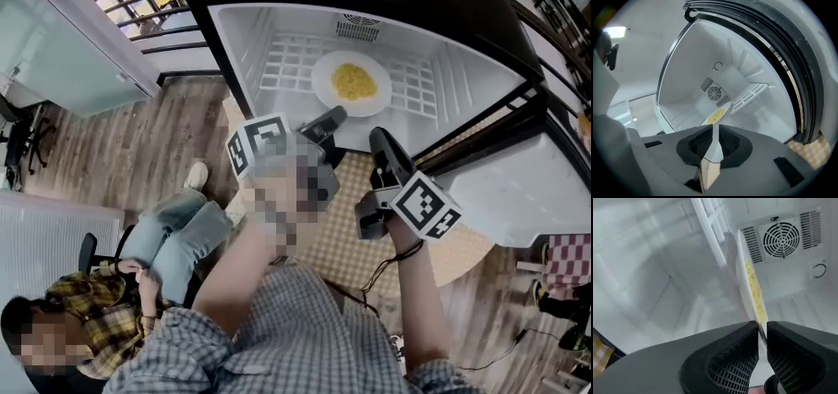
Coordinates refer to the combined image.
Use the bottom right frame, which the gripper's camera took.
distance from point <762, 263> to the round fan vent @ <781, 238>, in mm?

I get 75 millimeters.

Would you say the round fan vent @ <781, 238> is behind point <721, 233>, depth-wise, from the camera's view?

Yes.

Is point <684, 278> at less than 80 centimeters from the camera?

Yes.

